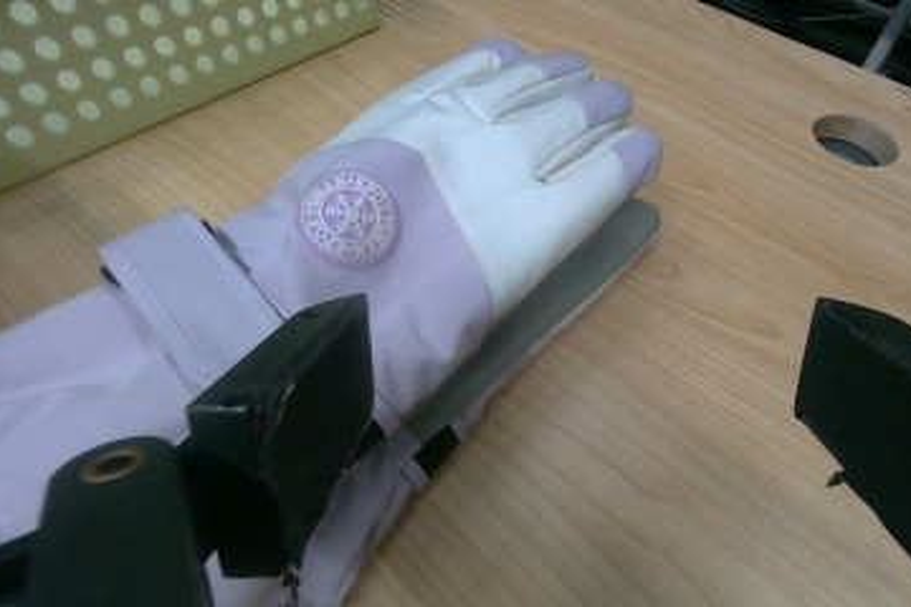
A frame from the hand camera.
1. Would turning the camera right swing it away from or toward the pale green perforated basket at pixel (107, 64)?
away from
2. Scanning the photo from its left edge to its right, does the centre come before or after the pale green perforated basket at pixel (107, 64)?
after
